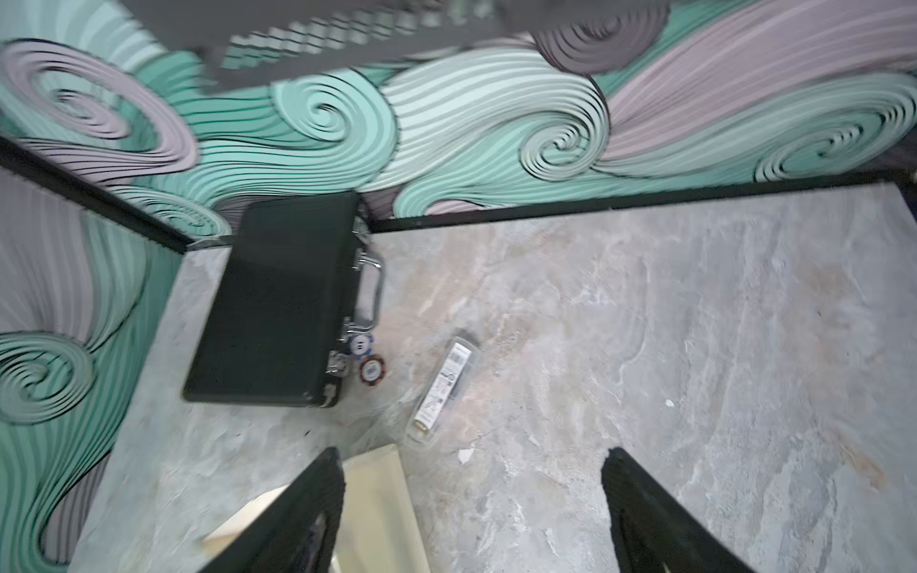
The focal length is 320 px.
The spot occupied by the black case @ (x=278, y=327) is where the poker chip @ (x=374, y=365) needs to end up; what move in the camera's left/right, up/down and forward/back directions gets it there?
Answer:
12.6 centimetres left; 5.3 centimetres up; 2.1 centimetres back
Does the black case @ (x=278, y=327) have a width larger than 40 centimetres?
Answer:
nope
